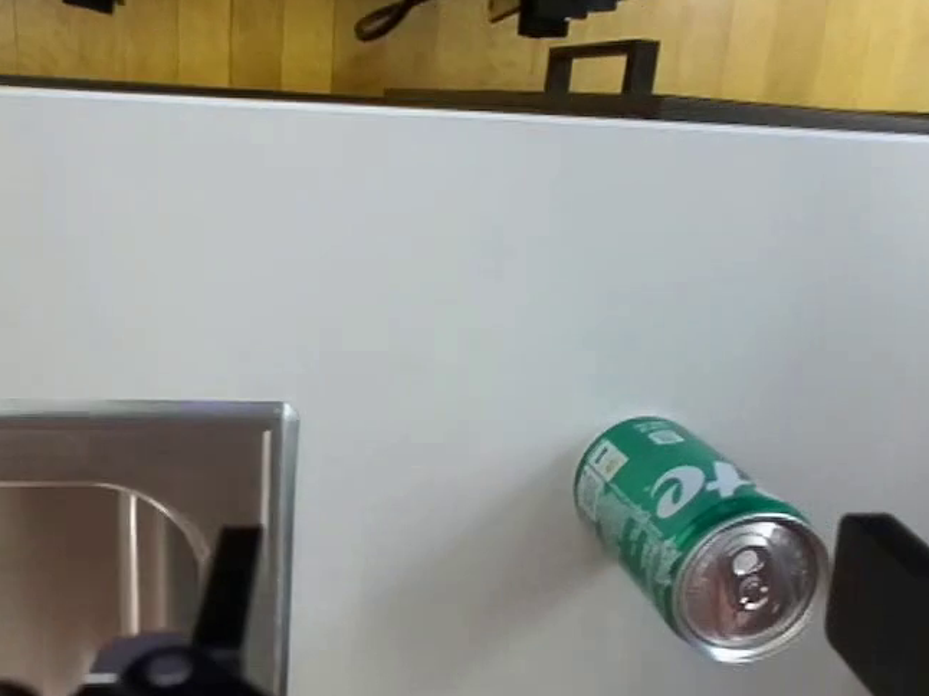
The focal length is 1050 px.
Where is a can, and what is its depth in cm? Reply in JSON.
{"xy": [716, 545], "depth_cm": 34.3}
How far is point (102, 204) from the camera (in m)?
0.38
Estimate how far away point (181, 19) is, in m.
1.19
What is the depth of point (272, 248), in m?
0.39
